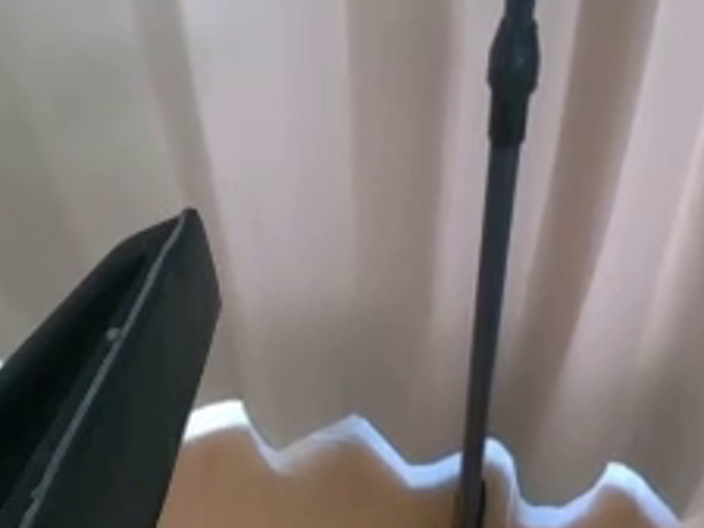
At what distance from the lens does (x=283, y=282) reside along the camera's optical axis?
1.20 m

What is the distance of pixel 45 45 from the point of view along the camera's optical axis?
1.05 m

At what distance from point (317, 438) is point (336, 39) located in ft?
2.21

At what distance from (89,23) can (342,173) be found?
276 mm

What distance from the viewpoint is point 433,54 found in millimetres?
919

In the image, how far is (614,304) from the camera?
3.545ft

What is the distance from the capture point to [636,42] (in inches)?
32.78

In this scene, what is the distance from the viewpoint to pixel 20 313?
140.2 centimetres

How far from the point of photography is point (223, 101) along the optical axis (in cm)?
100.6

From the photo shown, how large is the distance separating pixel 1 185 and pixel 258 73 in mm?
391

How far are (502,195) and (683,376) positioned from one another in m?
0.53

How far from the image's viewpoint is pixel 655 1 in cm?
80.3

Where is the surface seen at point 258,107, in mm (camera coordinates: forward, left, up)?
(1013, 85, 150)

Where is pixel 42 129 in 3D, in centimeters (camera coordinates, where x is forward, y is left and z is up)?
(113.4, 31.5, 14.0)

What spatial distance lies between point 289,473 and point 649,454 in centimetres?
49.3

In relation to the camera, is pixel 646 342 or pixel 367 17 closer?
pixel 367 17

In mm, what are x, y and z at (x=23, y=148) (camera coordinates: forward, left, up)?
(1163, 342, 123)

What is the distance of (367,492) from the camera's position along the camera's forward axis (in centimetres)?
140.5

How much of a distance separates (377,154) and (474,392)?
0.27 meters
